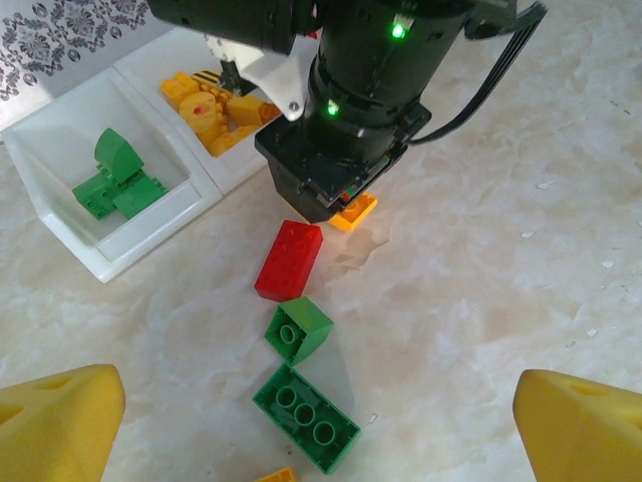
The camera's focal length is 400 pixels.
(1) Working up from the photo's lower edge, would the green lego at 319,429 be met sooner than the red lego at 282,280?
Solution: yes
(2) Would the red lego at 282,280 have a smaller row number than the green lego at 319,429 in an image array where row 0 is the top?
Solution: yes
